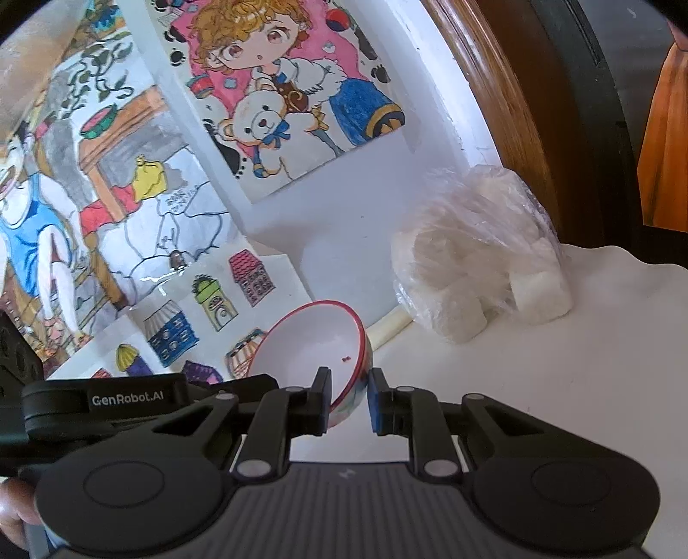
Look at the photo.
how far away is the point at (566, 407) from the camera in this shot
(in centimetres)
21.6 cm.

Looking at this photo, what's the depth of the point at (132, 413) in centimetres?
That's 10.2 cm.

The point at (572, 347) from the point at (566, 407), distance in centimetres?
Around 7.0 cm.

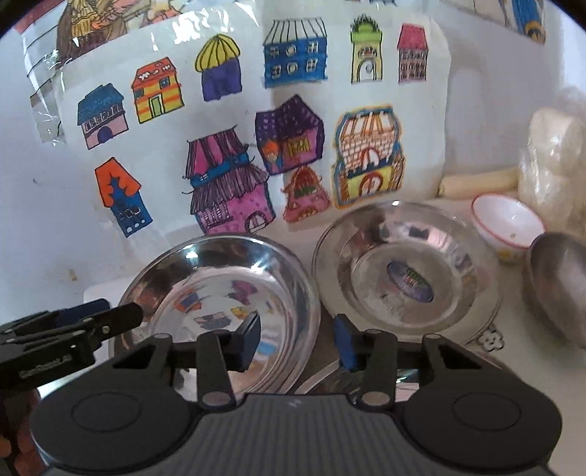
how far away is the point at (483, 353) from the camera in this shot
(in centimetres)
15.1 cm.

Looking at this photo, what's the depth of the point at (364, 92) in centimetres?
That's 20.7 cm.

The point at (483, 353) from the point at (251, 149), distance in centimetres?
Around 24.6 cm.

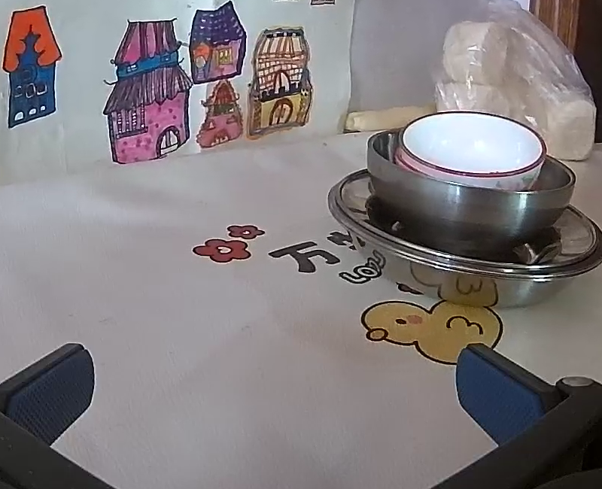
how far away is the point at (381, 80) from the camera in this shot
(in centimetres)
62.4 cm.

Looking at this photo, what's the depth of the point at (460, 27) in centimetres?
That's 57.0 cm.

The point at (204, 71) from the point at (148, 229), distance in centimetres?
Around 17.4 cm.

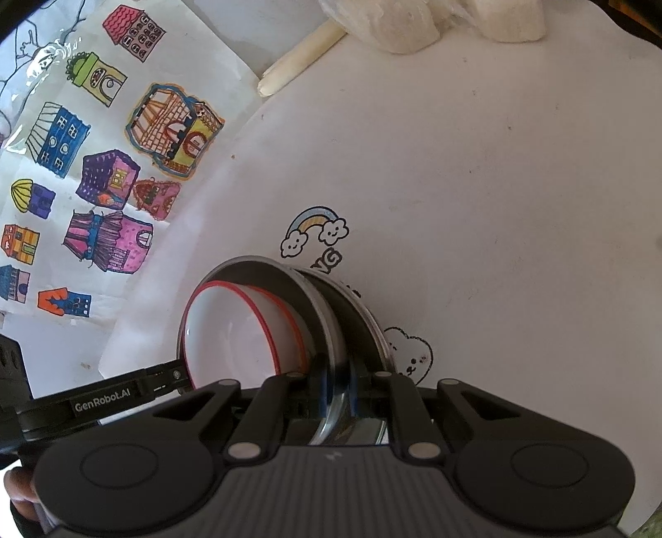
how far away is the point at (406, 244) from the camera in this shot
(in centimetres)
19.6 cm.

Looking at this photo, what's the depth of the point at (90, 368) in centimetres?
That's 34.6 cm.

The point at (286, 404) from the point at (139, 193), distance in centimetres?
Around 29.2 cm.

